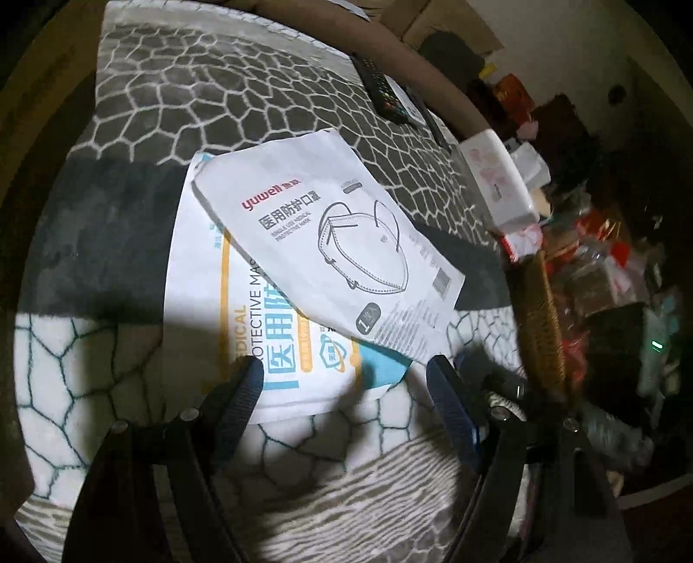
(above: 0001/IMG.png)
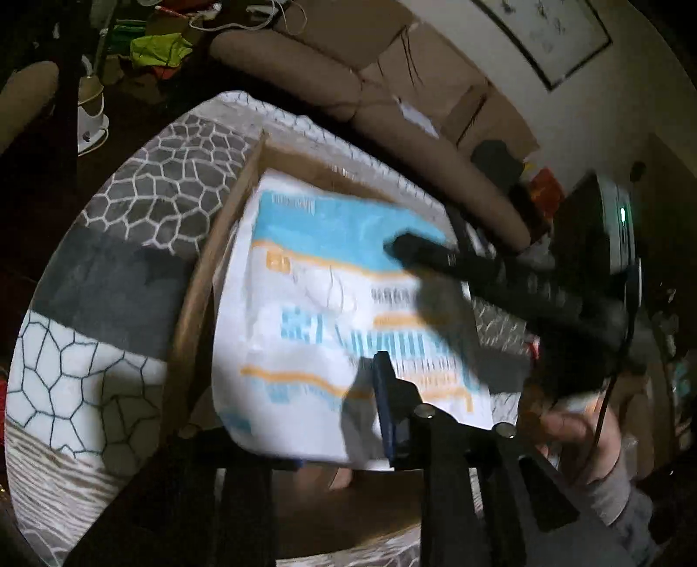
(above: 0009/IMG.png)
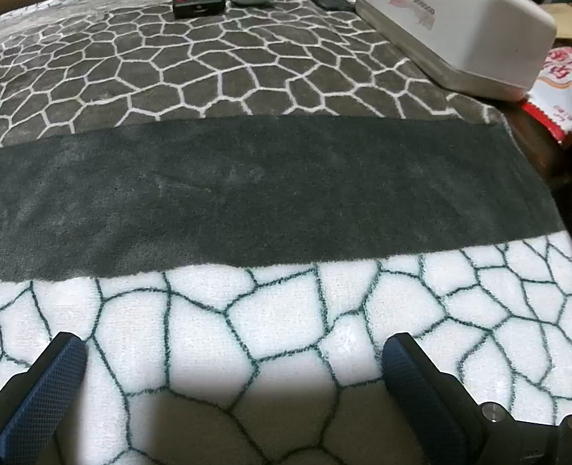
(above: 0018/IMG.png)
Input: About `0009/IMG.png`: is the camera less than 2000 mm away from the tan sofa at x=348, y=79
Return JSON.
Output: {"answer": true}
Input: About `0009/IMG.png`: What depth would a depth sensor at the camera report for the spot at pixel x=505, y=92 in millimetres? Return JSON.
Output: {"answer_mm": 1151}
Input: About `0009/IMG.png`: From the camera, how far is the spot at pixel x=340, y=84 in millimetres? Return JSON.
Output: {"answer_mm": 742}
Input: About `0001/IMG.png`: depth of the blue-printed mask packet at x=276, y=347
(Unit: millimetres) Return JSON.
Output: {"answer_mm": 129}
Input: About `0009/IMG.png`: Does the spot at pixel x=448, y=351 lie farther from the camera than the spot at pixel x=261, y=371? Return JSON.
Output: {"answer": true}
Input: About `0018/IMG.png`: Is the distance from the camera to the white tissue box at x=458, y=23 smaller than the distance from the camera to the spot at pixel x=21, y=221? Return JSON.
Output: {"answer": false}
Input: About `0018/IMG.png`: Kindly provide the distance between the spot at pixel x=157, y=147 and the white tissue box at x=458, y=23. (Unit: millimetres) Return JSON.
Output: {"answer_mm": 206}
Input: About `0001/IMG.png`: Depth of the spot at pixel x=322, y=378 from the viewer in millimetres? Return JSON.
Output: {"answer_mm": 139}
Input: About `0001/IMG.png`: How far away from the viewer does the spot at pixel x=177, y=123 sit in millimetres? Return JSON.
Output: {"answer_mm": 124}
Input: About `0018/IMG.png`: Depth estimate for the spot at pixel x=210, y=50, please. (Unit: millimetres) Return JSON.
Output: {"answer_mm": 223}
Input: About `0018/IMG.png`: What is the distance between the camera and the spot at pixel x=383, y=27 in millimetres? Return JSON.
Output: {"answer_mm": 262}
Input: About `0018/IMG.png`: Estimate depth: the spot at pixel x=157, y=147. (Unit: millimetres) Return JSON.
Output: {"answer_mm": 156}
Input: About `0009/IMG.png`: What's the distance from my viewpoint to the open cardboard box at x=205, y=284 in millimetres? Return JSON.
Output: {"answer_mm": 102}
